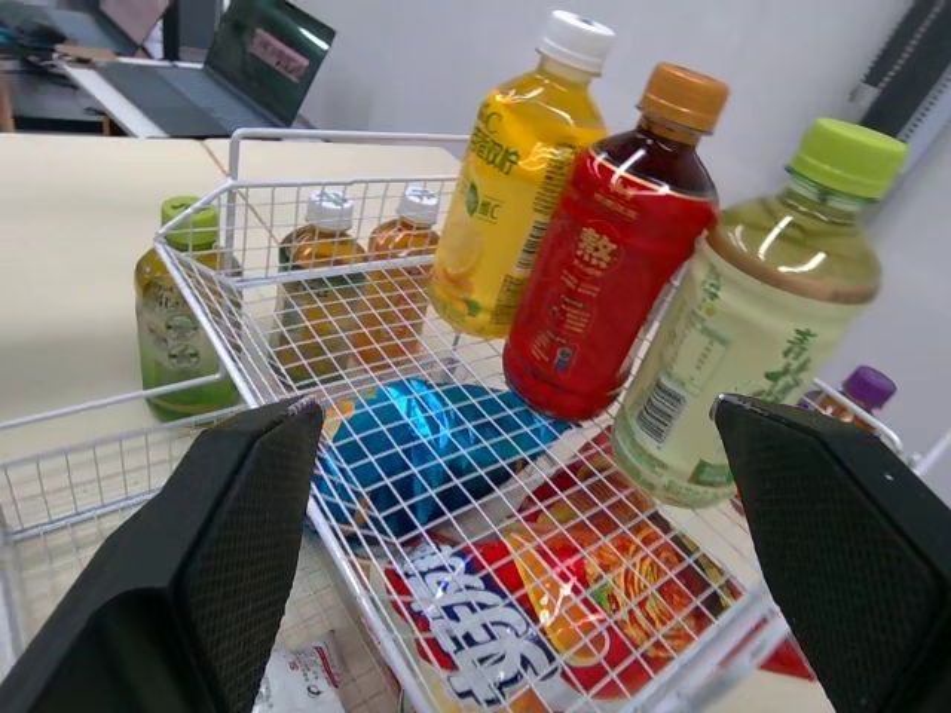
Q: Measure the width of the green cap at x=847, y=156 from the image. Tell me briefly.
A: Somewhere near 29 mm.
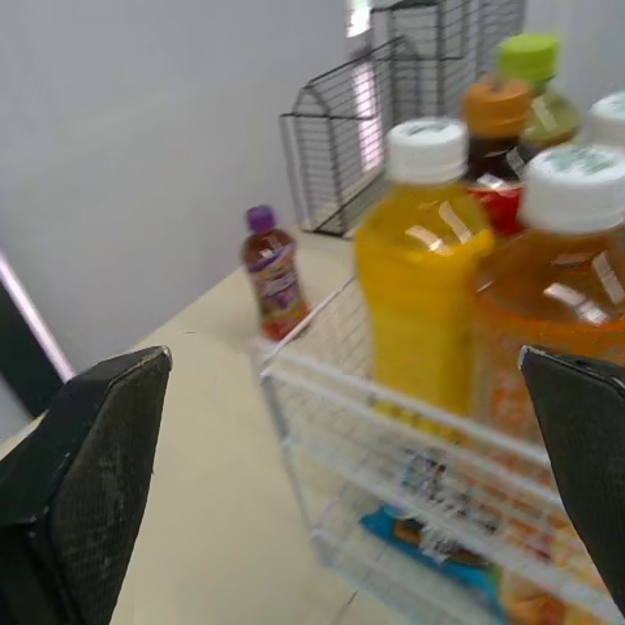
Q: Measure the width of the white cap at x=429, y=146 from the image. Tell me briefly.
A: Somewhere near 29 mm.
